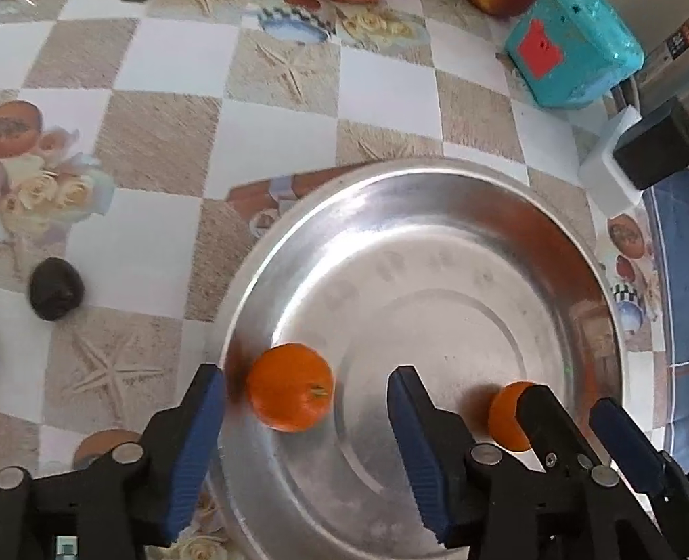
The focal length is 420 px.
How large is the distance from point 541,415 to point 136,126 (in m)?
0.236

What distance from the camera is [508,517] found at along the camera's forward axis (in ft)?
0.201

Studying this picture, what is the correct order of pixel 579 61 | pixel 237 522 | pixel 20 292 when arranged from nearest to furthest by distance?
pixel 237 522 → pixel 20 292 → pixel 579 61

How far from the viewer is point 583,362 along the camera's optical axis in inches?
8.74

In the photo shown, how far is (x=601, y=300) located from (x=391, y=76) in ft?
0.624

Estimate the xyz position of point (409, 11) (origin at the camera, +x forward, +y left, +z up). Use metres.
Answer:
(0.271, -0.056, 0.205)

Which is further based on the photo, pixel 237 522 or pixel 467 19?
pixel 467 19

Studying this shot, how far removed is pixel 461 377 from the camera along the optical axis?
21.1cm

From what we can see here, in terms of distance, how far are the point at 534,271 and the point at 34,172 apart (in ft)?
0.950

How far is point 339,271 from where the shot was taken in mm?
201

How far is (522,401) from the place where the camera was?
0.514 feet

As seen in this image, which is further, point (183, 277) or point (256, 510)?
point (183, 277)

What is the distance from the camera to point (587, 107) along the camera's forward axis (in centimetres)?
30.9

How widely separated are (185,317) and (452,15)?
0.306 m

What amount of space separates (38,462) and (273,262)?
0.489 ft

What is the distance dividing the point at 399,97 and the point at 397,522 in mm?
242

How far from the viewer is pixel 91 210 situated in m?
0.177

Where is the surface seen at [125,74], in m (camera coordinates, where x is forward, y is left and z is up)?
(0.196, 0.125, 0.120)

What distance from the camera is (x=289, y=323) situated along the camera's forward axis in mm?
188

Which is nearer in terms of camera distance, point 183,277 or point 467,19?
point 183,277

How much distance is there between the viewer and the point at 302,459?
179 millimetres

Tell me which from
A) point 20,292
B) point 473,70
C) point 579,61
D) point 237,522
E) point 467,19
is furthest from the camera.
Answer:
point 467,19

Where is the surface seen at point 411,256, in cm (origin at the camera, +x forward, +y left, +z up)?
(21.6, -3.5, 1.2)
